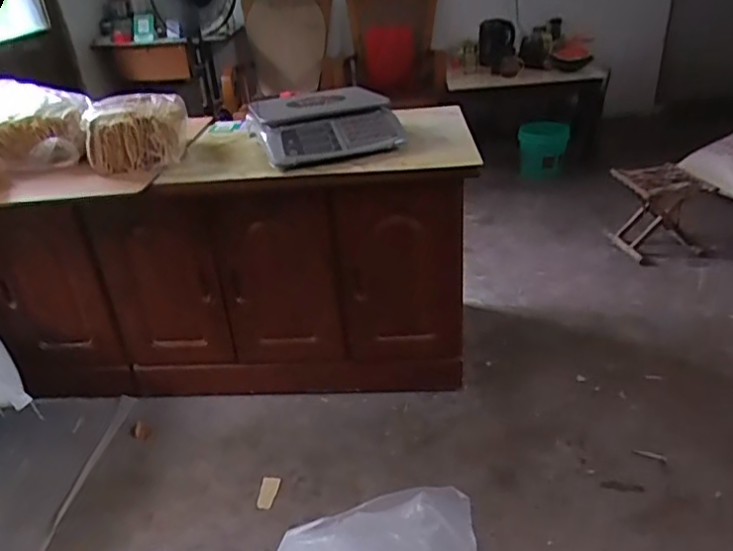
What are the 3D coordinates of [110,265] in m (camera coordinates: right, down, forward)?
(-0.680, -0.028, 1.547)

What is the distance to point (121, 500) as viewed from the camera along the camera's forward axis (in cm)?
138.9

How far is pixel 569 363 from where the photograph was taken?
1.765m

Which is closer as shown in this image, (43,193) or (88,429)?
(43,193)

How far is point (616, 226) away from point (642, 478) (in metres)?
1.243

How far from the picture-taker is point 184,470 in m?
1.508

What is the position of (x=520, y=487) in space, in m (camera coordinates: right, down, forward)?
(0.370, 0.508, 1.400)

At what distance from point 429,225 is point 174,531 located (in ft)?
3.090

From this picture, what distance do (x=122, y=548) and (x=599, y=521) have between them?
1044 mm

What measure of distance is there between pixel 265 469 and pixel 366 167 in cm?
79.4

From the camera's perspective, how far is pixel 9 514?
1405 millimetres

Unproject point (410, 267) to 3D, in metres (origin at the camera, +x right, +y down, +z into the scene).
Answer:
(0.122, -0.023, 1.614)

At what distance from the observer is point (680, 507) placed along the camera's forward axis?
4.302 ft

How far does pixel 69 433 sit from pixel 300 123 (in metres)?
1.080

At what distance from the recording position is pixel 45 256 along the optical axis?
154.8cm

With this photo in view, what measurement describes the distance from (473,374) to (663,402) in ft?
1.707

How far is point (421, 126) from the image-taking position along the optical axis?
164.7cm

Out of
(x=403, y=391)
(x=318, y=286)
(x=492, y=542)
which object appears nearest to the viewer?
(x=492, y=542)

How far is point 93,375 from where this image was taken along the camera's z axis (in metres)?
1.746

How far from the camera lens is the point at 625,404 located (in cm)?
159.8

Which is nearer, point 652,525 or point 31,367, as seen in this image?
point 652,525

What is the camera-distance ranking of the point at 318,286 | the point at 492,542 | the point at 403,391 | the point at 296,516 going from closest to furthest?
the point at 492,542
the point at 296,516
the point at 318,286
the point at 403,391

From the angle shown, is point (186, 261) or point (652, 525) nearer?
point (652, 525)
